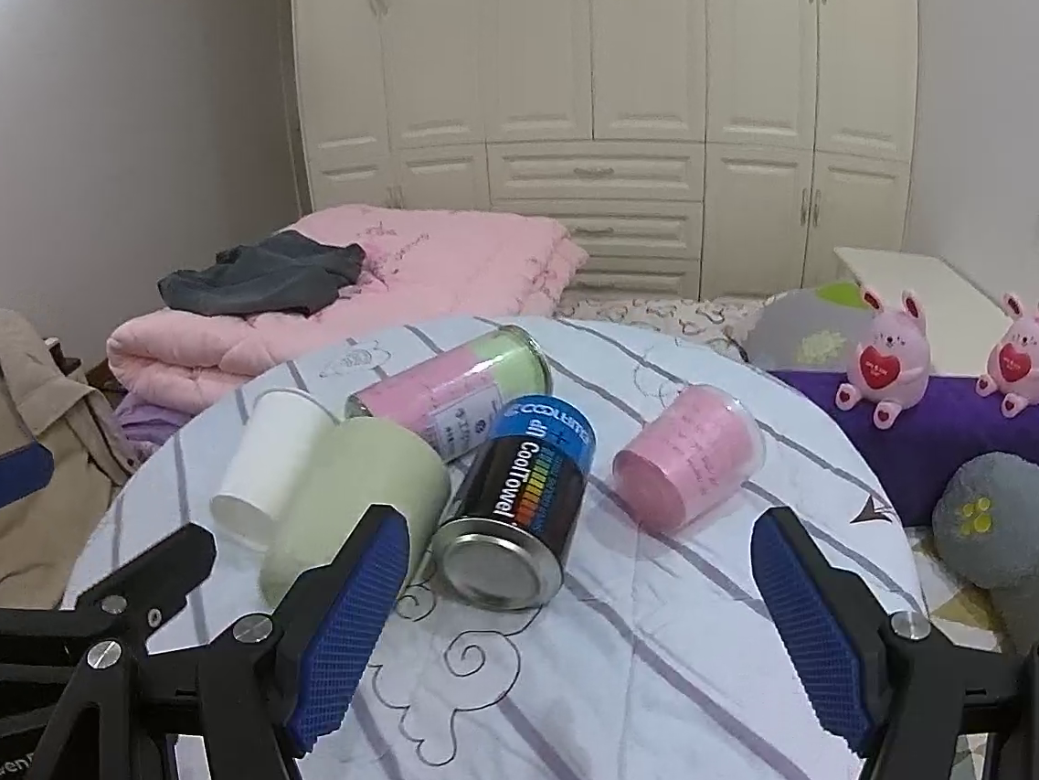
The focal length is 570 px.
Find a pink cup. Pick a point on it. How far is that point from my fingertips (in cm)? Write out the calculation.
Where the fingertips would meet: pixel (583, 526), depth ~ 12.9 cm
Pink cup: pixel (696, 454), depth ~ 29.5 cm
Forward = object depth - fingertip depth = 29.5 - 12.9 = 16.6 cm
Right of the fingertips ~ 6.2 cm
Down from the fingertips ~ 0.8 cm
Total distance = sqrt(forward**2 + right**2 + down**2) = sqrt(16.6**2 + 6.2**2 + 0.8**2) = 17.7 cm
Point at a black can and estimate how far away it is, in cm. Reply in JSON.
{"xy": [503, 541], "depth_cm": 23.8}
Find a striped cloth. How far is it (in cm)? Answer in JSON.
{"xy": [615, 756], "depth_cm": 18.9}
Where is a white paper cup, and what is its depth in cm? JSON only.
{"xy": [291, 422], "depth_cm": 31.1}
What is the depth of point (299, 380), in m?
0.472
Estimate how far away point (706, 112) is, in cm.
178.2
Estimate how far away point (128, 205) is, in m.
2.040
